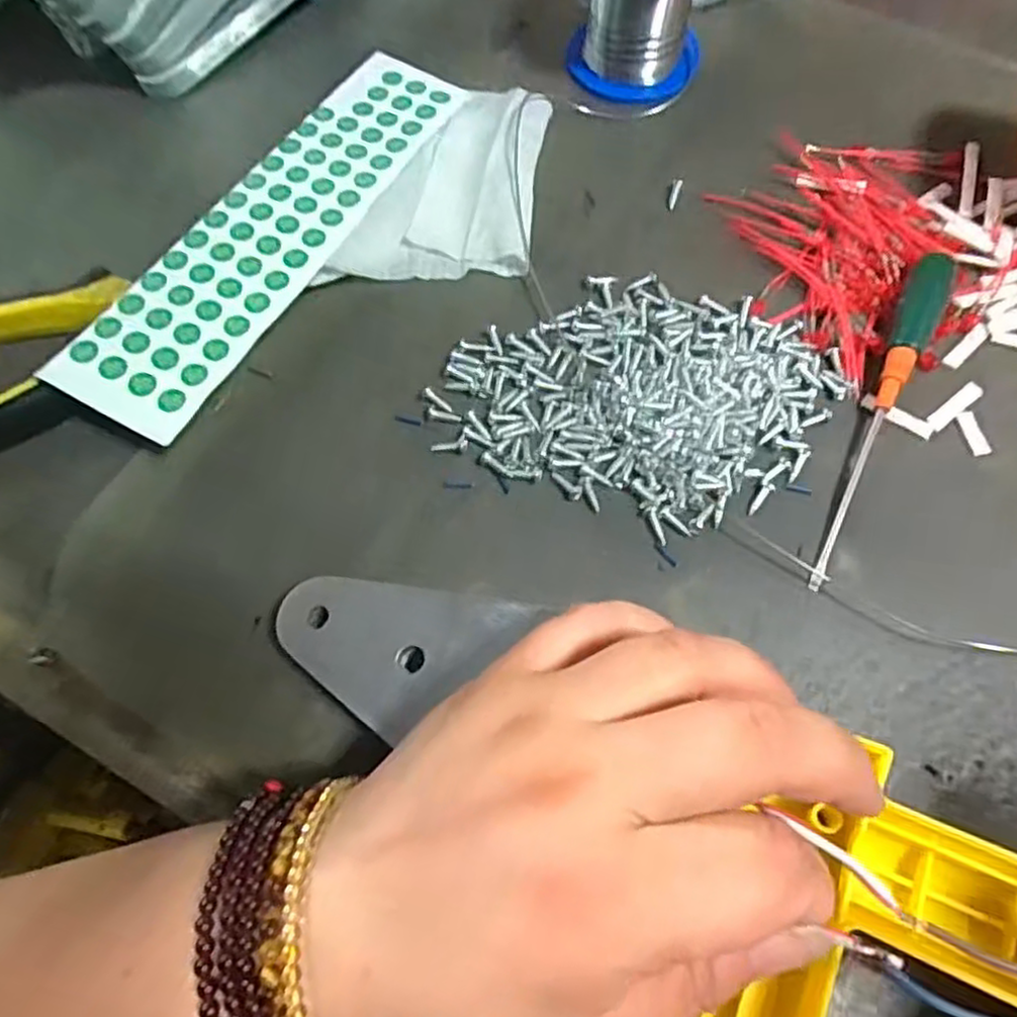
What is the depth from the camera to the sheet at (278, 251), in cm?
29.7
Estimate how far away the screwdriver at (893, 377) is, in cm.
26.1
